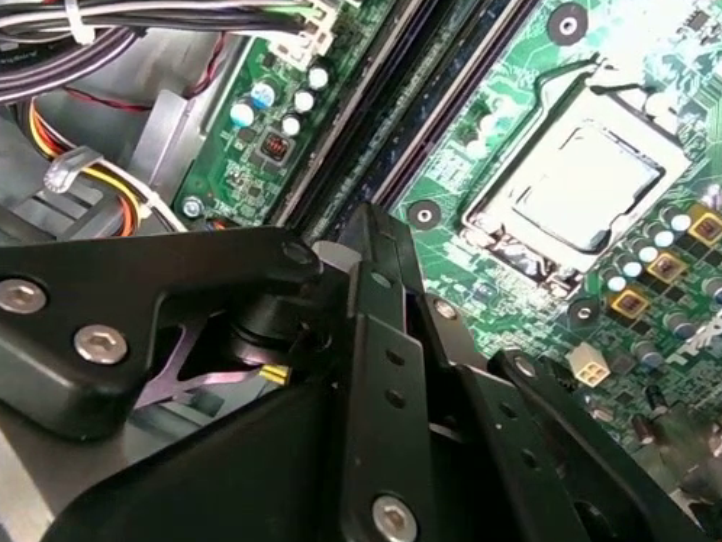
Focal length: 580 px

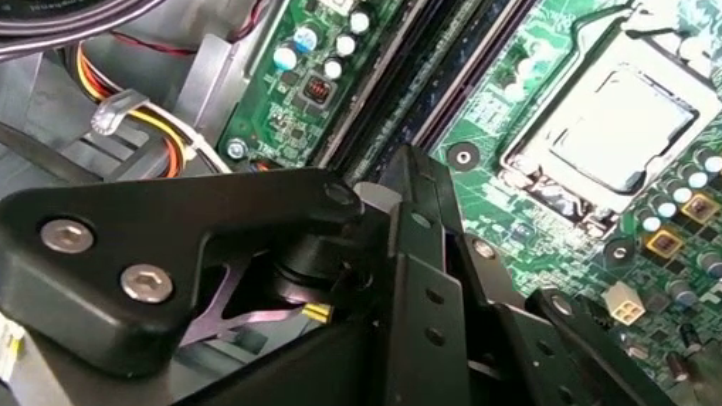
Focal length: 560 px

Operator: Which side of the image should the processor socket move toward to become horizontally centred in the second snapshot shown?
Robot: Left.
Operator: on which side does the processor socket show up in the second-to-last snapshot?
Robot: Right.
